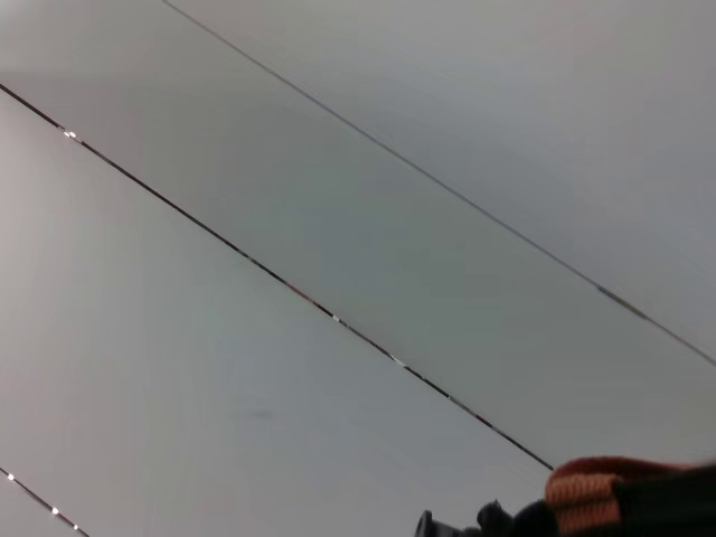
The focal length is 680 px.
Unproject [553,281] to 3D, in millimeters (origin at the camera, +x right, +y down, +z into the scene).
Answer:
(167, 10, 605)

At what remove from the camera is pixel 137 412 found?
883mm

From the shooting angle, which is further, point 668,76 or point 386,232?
point 386,232

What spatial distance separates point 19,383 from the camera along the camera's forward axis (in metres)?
0.882

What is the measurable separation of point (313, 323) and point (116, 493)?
0.328m

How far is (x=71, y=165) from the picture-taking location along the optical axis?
3.301 ft

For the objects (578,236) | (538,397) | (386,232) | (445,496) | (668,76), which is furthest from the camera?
(445,496)

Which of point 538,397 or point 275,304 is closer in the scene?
point 538,397

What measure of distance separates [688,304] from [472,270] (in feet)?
0.665

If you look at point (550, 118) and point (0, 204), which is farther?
point (0, 204)

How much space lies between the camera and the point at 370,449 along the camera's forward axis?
90.1 cm

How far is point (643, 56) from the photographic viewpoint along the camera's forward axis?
0.394 meters

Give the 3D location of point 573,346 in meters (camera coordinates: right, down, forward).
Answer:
(0.203, 0.074, 0.664)

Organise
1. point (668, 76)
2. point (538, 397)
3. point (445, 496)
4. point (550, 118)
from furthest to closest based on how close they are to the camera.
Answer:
point (445, 496)
point (538, 397)
point (550, 118)
point (668, 76)

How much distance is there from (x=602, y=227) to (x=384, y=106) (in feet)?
0.655

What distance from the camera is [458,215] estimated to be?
61.6 cm

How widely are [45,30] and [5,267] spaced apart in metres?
0.325

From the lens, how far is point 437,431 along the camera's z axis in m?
0.922

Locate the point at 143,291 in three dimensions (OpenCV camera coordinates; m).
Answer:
(-0.308, 0.030, 0.945)

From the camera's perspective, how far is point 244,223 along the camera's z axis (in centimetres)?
90.3

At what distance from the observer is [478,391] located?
0.870 metres

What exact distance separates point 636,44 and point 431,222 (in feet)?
0.935

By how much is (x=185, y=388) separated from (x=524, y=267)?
503 mm
